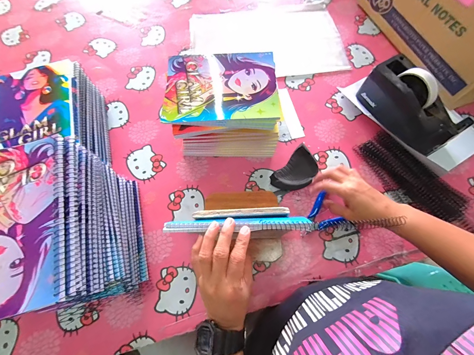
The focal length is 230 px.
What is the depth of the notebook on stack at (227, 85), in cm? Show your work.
Endpoints: (159, 109), (281, 109)
Real span ≈ 21.9 cm
Span in the image = 281 − 159 = 122 px
Depth = focal length × real span ÷ span in the image = 230 × 21.9 ÷ 122 = 41.3 cm
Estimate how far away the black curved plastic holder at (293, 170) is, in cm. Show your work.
Endpoints: (308, 150), (273, 186)
Real span ≈ 10.4 cm
Span in the image = √((308 − 273)² + (186 − 150)²) = 50 px
Depth = focal length × real span ÷ span in the image = 230 × 10.4 ÷ 50 = 47.8 cm
